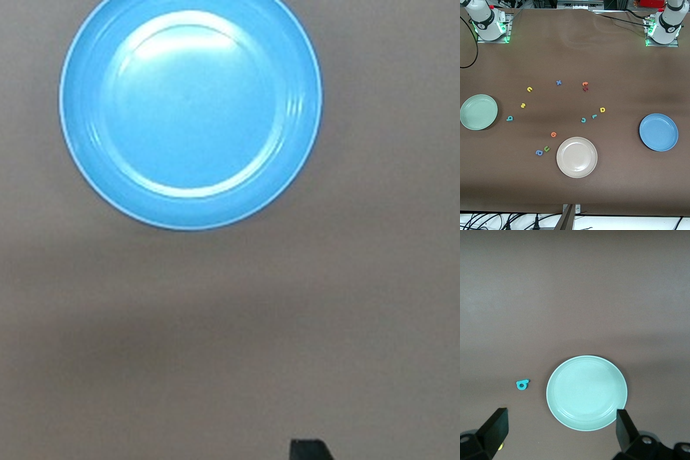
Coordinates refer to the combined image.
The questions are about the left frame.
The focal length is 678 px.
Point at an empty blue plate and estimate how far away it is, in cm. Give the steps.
Position in the image: (192, 98)
Opposite edges: (59, 99), (323, 99)
Size in the image = 323 − 59 = 264 px
Physical size ≈ 19.9 cm
Distance = focal length × physical size ÷ size in the image = 678 × 19.9 ÷ 264 = 51.1 cm
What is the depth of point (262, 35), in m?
0.516
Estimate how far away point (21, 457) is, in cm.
58.4
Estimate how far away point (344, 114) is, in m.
0.534
